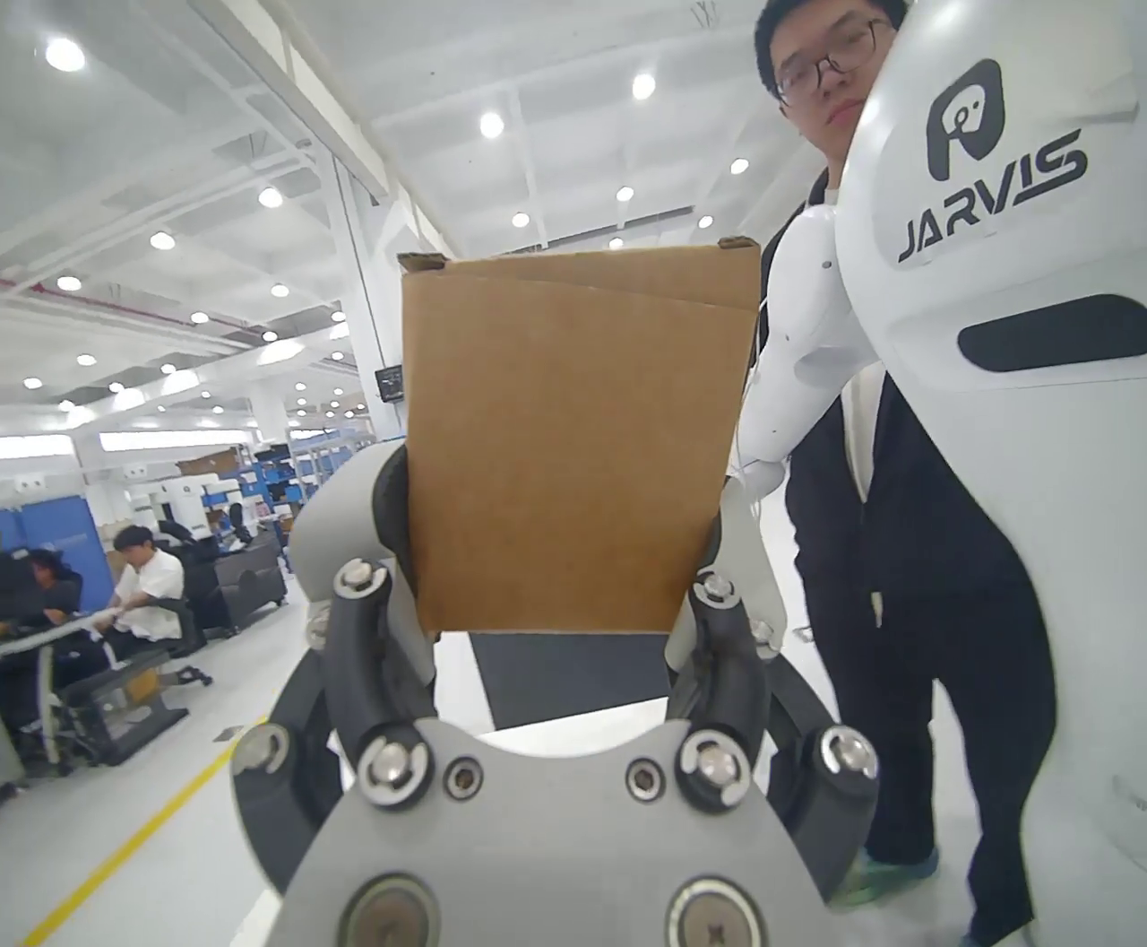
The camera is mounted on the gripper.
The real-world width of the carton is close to 77 mm.
